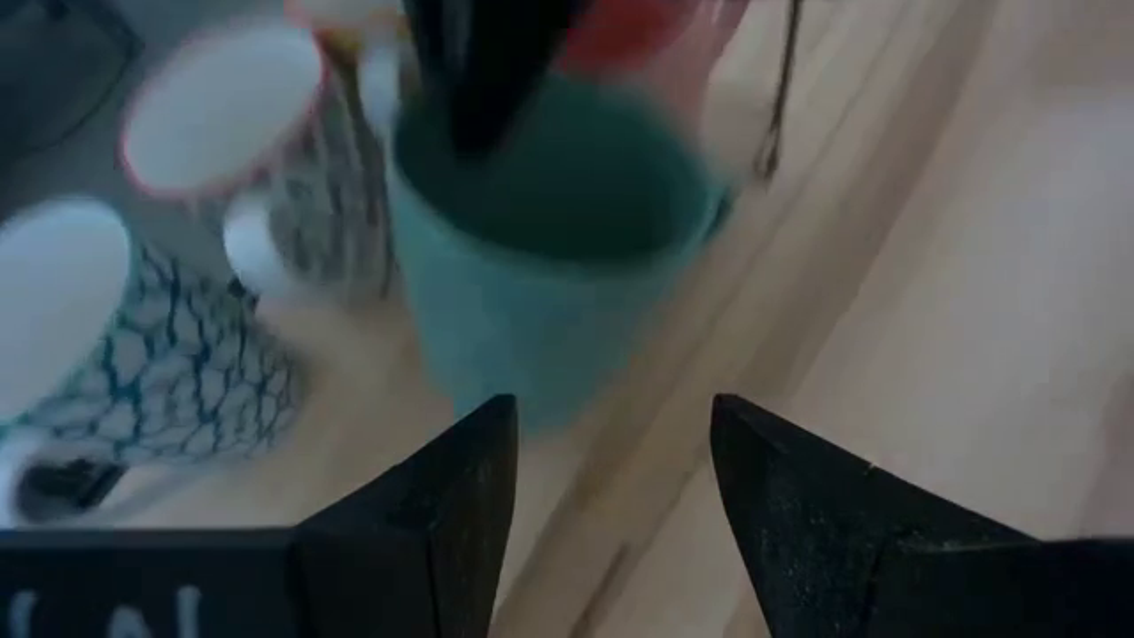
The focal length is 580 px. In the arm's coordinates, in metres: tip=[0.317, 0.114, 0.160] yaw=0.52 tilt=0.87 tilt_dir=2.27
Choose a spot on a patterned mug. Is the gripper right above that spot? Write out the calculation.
Patterned mug: pixel (147, 378)
Where the gripper would land: (671, 545)
Error right in the image ≈ -0.160 m
Error up in the image ≈ 0.039 m
Image right, in the arm's axes = (cos(yaw), sin(yaw)) = (cos(0.52), sin(0.52)) = (0.868, 0.497)
Image up, in the arm's axes = (-sin(yaw), cos(yaw)) = (-0.497, 0.868)
Move = error right × image right + error up × image up = -0.160 × (0.868, 0.497) + 0.039 × (-0.497, 0.868) = (-0.158, -0.046) m
Target = tip + move = (0.317, 0.114) + (-0.158, -0.046) = (0.159, 0.068) m
Distance to move = √((-0.158)² + (-0.046)²) = 0.165 m
Lined up (within 0.02 m)? 0.165 ≥ 0.02, so no
